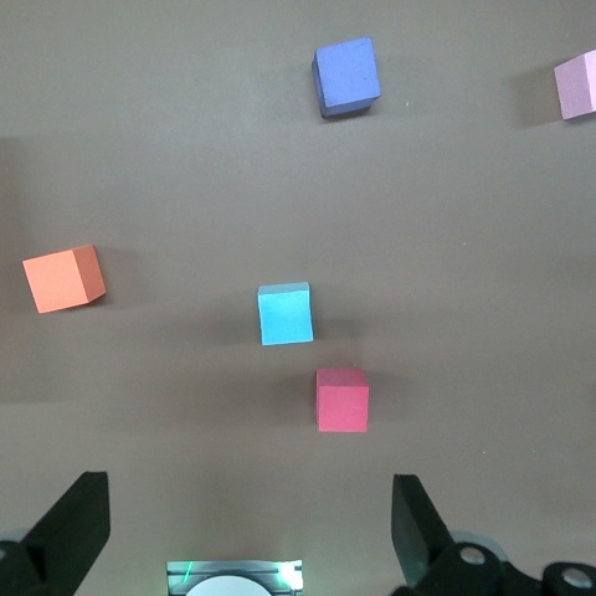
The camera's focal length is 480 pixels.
- Not the length, the width: how wide is the blue block near (283, 304)?
1) 5.7 cm 2) 4.0 cm
- 1
- I'd like to know the width of the pink-red cube near (342, 388).
1) 6.0 cm 2) 20.9 cm 3) 3.2 cm 4) 11.2 cm
- 1
